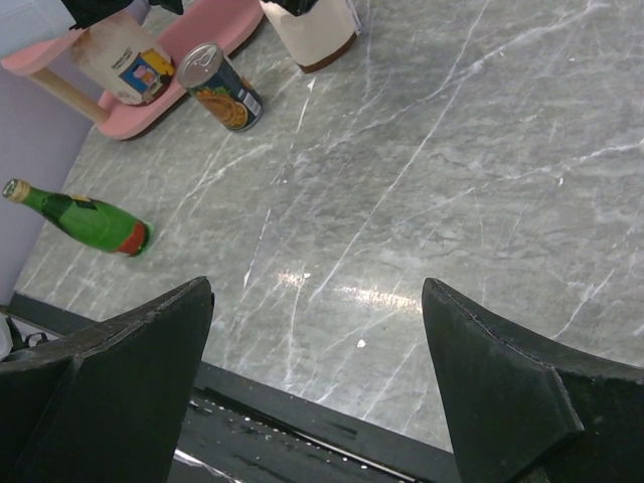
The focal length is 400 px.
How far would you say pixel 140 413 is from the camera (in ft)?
0.308

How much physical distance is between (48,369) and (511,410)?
8.3 cm

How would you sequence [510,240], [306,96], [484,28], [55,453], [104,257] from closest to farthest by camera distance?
1. [55,453]
2. [510,240]
3. [484,28]
4. [306,96]
5. [104,257]

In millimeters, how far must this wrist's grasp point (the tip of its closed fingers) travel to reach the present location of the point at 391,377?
284

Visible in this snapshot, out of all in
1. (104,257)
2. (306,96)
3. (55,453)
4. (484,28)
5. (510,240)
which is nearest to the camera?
(55,453)

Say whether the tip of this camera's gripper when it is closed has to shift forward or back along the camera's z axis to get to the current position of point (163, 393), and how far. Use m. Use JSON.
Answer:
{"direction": "back", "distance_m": 0.043}

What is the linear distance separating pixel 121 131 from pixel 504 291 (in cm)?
67.6

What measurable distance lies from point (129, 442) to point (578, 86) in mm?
509

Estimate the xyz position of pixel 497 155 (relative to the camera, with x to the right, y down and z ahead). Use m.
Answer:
(0.186, -0.093, 0.435)

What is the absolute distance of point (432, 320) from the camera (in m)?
0.133

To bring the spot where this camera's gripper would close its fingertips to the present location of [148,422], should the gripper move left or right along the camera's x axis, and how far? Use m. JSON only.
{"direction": "left", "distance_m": 0.040}

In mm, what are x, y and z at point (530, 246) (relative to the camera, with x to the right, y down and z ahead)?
(199, 6, 388)

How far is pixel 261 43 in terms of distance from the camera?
2.208 feet

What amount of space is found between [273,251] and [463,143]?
0.266m

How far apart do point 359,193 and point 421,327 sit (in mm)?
178

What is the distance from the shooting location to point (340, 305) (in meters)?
0.446

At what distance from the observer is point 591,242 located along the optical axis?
36.8 cm

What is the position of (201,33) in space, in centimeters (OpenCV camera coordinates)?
(-23.2, -37.3, 70.9)

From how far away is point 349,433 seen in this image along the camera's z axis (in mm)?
398

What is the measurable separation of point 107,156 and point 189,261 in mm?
340

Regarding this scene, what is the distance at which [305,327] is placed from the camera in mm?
455

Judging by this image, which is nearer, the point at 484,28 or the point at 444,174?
the point at 444,174

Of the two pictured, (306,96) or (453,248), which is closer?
(453,248)

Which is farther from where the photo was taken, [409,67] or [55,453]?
[409,67]

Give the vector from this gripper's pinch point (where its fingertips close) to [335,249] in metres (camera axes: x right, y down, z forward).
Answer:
(0.012, -0.007, 0.326)

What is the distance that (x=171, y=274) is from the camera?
568 mm

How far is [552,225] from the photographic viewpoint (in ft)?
1.269
